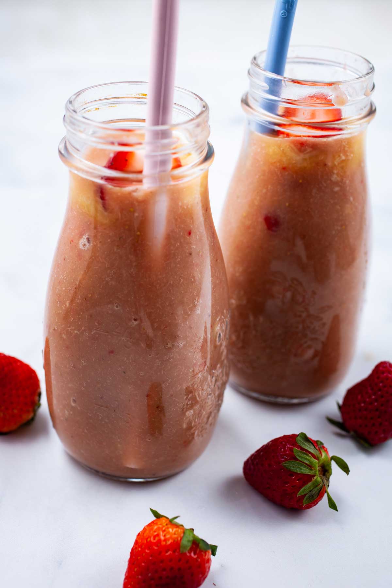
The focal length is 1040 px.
Estimate the actual length of the clear glass jar at (135, 291).
About 13.6 centimeters.
How big is the red strawberry at (292, 471) along its longest side?
Somewhere around 3.8 centimeters.
teleop here, will the clear glass jar at (135, 291) fit between the pads at 3.2 centimeters open?
No.
Looking at the red strawberry at (292, 471), how wide is it?
Just about 2.7 centimeters.
Could you estimate how far the red strawberry at (292, 471) is from the camera?
Roughly 37.4 centimeters from the viewpoint.
